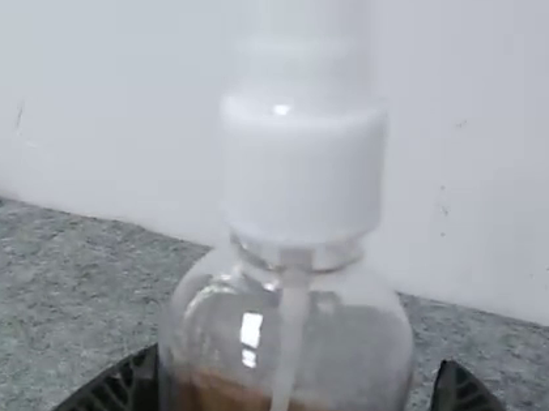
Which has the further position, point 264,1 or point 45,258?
point 45,258

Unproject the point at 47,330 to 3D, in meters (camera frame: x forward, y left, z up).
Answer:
(0.240, 0.095, -0.053)

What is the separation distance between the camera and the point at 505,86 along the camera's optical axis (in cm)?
22.4

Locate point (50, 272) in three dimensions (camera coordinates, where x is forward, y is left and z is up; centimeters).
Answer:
(27.9, 10.9, -3.2)

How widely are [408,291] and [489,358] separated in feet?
0.163

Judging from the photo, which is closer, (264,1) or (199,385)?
(199,385)

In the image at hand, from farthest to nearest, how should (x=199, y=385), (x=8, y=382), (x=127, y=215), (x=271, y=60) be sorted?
1. (x=127, y=215)
2. (x=271, y=60)
3. (x=8, y=382)
4. (x=199, y=385)

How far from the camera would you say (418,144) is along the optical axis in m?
0.245

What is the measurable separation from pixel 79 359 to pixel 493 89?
0.187 metres

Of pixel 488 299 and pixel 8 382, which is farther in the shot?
pixel 488 299

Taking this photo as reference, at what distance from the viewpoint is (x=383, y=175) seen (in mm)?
255

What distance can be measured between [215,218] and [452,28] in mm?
142

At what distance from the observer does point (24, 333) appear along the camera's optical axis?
0.237 metres

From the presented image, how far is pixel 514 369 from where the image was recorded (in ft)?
0.747

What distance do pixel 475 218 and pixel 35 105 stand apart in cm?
23.2

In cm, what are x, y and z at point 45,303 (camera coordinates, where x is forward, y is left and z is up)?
(25.7, 10.3, -4.4)

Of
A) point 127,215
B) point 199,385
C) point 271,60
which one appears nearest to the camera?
point 199,385

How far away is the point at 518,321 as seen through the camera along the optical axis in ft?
0.838

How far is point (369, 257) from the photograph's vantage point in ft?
0.884

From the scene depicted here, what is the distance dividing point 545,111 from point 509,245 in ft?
0.184

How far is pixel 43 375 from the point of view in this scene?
0.216m

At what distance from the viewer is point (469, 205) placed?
24.7 cm
